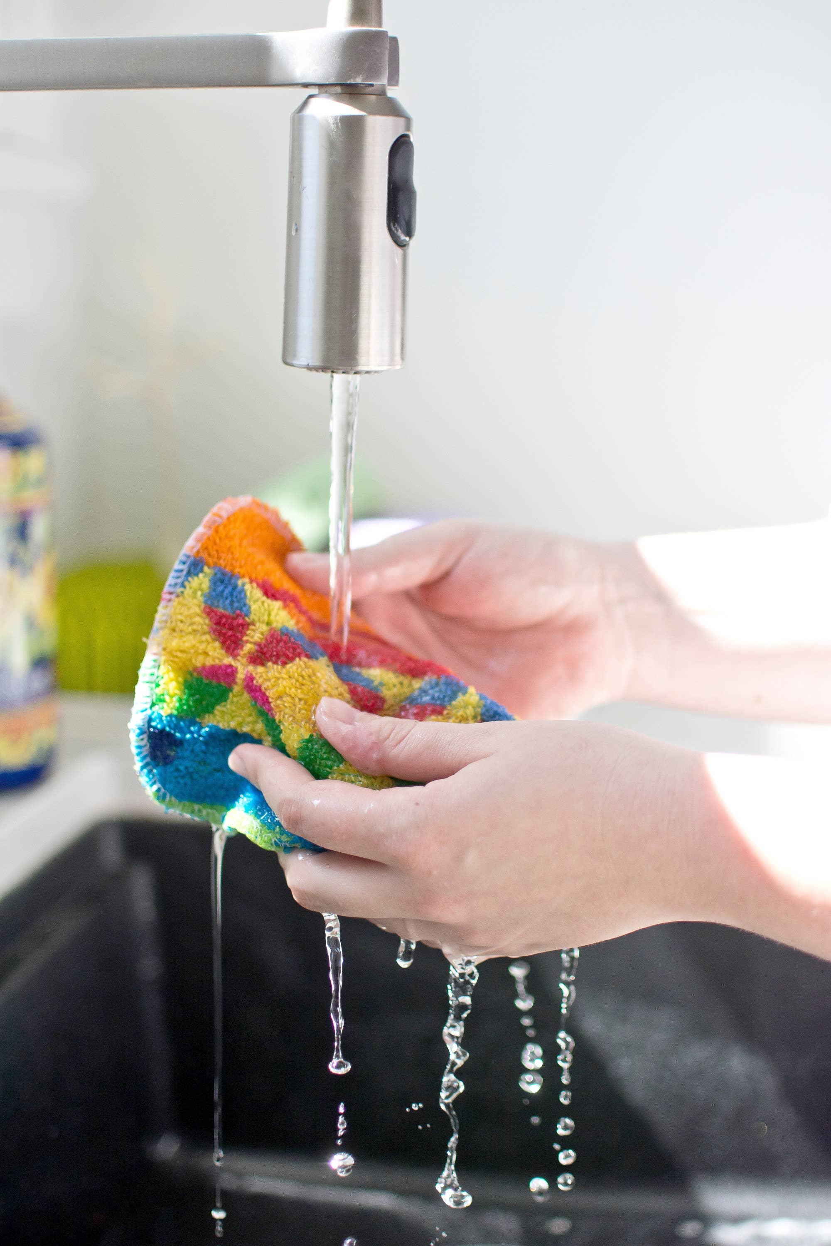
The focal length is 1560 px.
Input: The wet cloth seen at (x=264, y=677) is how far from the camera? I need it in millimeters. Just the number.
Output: 548
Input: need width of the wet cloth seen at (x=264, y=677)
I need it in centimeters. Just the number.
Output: 13.0
